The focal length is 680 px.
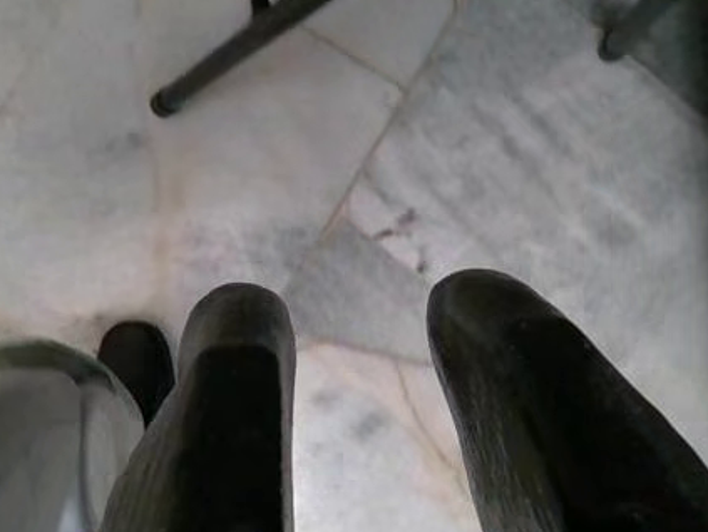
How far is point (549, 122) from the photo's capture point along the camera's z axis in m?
0.672

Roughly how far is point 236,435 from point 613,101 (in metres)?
0.694

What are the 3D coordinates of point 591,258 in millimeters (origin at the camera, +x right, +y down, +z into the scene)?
(228, -7, 680)

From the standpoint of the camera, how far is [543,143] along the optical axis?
2.203 ft

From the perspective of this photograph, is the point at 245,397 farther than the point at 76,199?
No

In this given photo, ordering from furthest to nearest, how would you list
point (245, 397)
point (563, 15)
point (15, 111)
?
point (563, 15) → point (15, 111) → point (245, 397)

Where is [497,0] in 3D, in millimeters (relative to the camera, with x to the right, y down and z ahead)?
(135, -252, 664)

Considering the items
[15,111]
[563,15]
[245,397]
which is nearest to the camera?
[245,397]

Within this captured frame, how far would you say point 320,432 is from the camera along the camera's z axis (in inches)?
25.26

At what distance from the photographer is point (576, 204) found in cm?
67.7

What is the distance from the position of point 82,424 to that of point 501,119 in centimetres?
49.3

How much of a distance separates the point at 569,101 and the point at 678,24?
13.1cm

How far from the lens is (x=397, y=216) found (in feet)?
2.135

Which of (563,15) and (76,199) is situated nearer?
(76,199)

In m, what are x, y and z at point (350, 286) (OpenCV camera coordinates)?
(-0.005, 0.020, 0.645)

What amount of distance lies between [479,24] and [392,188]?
0.177 m

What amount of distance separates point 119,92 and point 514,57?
374 millimetres

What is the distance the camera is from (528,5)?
668 mm

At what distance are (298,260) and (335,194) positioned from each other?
0.232 ft

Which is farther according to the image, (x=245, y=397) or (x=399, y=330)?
(x=399, y=330)

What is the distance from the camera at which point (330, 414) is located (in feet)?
2.109

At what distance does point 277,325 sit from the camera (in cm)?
8.7

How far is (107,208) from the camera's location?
61.0cm
